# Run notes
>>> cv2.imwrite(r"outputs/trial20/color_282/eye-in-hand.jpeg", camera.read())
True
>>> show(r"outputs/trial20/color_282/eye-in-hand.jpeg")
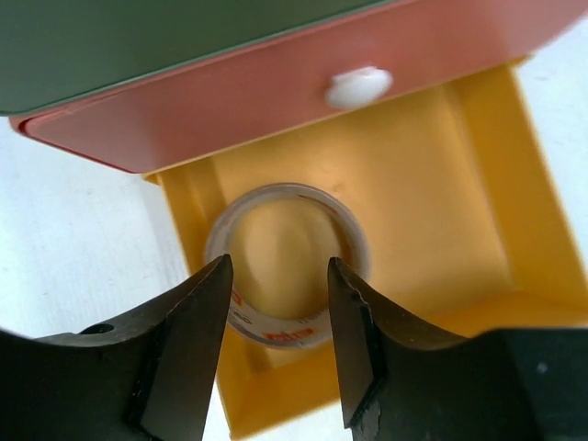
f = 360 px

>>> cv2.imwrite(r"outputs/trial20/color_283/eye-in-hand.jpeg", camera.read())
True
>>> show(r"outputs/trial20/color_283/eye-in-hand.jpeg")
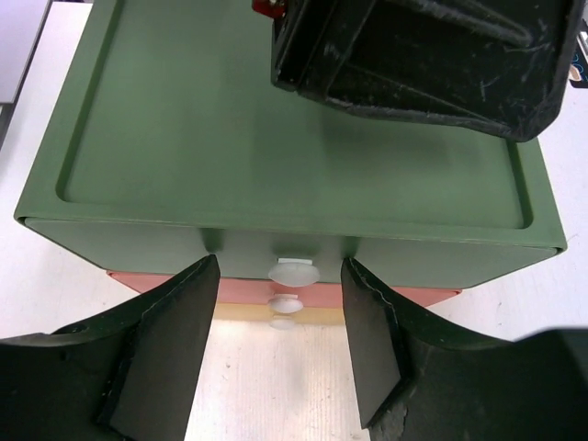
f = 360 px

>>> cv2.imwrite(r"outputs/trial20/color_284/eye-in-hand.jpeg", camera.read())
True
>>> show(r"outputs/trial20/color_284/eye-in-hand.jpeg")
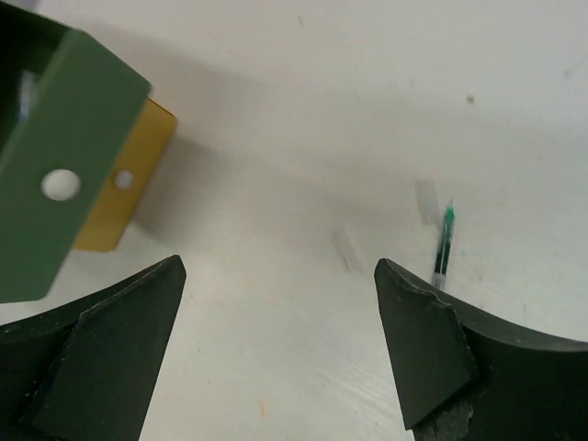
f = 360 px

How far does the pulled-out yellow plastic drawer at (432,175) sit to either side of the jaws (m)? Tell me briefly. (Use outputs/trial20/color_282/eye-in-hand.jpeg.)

Roughly 0.094 m to the right.

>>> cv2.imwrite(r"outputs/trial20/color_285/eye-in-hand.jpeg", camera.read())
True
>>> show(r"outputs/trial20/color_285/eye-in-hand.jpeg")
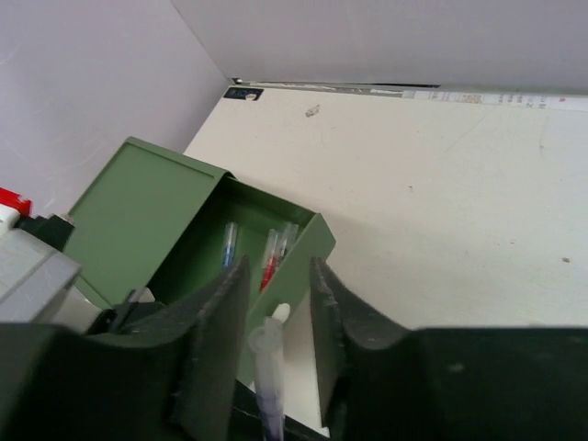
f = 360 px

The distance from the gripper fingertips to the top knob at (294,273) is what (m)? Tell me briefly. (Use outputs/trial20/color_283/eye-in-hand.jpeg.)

Around 0.007 m, I'd say.

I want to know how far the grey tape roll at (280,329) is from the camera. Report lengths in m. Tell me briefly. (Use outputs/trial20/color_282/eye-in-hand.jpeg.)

Depth: 0.214 m.

